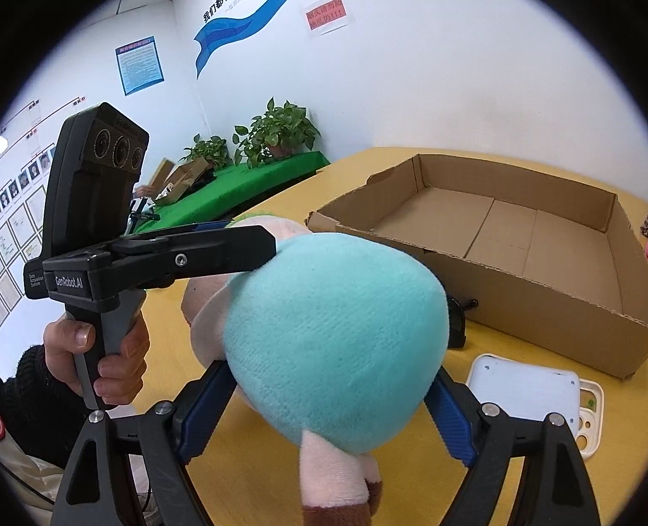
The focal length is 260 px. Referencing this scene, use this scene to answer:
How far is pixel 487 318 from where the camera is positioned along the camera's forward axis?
0.204 meters

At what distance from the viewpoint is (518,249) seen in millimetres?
297

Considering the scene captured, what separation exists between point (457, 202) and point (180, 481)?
0.533 m

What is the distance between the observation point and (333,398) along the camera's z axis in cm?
7.0

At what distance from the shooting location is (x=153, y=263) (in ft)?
0.290

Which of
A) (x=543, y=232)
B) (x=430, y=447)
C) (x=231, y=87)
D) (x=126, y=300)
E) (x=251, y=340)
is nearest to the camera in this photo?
(x=251, y=340)

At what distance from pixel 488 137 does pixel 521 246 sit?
27.73 inches

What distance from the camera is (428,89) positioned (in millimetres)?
793

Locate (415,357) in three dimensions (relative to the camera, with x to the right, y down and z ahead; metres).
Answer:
(0.030, 0.031, 0.078)

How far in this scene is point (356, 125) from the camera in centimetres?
112.9

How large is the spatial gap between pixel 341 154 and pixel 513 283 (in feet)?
4.237

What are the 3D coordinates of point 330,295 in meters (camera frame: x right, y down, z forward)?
(0.002, 0.011, 0.084)

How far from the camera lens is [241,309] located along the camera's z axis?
0.089m

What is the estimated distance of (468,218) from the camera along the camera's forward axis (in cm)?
39.3

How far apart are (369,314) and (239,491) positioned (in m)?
0.198

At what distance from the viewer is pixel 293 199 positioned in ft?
2.273

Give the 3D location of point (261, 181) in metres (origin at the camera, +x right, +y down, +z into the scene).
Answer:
(-0.302, -0.399, 1.195)

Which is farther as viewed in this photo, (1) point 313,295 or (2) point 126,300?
(2) point 126,300

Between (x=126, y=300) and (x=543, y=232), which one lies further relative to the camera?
(x=543, y=232)

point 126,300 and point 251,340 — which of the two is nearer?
point 251,340

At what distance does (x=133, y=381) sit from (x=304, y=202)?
57.5 centimetres

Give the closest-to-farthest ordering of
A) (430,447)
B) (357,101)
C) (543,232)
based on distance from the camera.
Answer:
(430,447) → (543,232) → (357,101)

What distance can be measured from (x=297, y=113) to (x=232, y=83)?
0.823 meters
